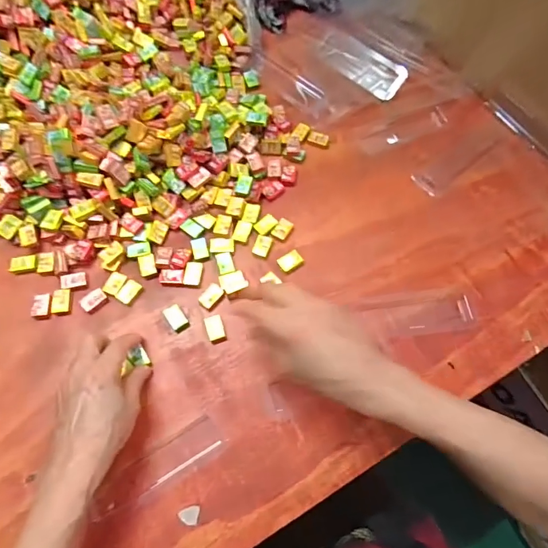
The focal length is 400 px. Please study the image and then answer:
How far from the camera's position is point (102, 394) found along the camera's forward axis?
0.334 m

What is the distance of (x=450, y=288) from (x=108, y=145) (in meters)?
0.422

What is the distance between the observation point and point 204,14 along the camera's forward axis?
59.2cm

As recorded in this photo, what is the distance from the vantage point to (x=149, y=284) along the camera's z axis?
17.37 inches

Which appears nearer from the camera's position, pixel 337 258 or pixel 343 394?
pixel 343 394

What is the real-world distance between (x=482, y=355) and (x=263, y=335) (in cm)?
24.8

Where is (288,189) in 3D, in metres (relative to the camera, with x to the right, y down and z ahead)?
(0.017, -0.104, 0.495)

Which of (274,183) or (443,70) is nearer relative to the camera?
(274,183)

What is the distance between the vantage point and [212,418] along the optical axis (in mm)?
388

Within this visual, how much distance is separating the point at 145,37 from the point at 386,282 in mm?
488

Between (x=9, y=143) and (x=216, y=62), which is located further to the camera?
(x=216, y=62)

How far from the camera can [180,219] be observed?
474mm

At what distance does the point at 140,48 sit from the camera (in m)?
0.577

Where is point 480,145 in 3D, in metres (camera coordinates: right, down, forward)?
(0.267, -0.166, 0.524)

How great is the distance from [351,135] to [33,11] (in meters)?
0.453

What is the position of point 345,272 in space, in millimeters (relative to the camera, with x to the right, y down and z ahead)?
(79, -2, 446)

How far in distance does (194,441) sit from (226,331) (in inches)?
4.28

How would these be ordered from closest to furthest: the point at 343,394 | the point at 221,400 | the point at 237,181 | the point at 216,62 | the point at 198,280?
the point at 343,394, the point at 221,400, the point at 198,280, the point at 237,181, the point at 216,62

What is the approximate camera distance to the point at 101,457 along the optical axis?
1.036ft

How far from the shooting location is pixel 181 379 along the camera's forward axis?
1.326ft

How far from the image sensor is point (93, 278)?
0.449 metres

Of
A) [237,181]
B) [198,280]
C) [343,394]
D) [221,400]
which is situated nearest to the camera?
[343,394]

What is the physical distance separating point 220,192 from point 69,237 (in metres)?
0.181
